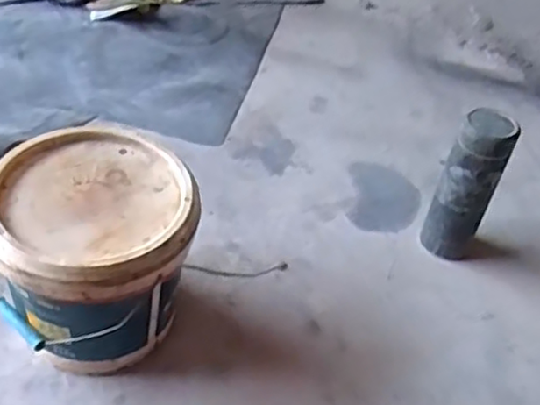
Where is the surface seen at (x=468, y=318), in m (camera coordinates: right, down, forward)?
(0.250, 0.146, 0.847)

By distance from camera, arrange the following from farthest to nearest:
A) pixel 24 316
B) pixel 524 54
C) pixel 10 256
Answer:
1. pixel 524 54
2. pixel 24 316
3. pixel 10 256

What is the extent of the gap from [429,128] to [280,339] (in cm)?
50.6

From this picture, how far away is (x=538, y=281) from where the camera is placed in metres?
0.895

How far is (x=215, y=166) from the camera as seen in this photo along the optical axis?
100.4 cm

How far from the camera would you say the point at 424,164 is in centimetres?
105.8

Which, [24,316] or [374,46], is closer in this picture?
[24,316]

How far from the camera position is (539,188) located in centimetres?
102.9

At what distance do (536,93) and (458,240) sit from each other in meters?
0.472

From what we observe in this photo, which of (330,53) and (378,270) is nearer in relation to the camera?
(378,270)

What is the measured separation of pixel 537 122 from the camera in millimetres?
1160

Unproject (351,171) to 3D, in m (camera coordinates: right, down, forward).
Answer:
(0.125, -0.048, 1.021)

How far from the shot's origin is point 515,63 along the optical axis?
1.299 meters

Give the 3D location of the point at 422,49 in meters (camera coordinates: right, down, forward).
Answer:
(0.298, -0.298, 1.308)

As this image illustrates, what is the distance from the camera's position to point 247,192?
3.174 feet

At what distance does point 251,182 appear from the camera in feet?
3.239

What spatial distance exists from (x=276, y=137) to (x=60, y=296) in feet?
1.784

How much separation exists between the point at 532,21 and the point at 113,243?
1147mm

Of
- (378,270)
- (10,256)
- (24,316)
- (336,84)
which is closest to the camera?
(10,256)

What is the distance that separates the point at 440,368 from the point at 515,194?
0.339m

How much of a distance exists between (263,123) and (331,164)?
14.1 cm

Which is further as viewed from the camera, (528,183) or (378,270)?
(528,183)

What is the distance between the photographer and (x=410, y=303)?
85.3 cm
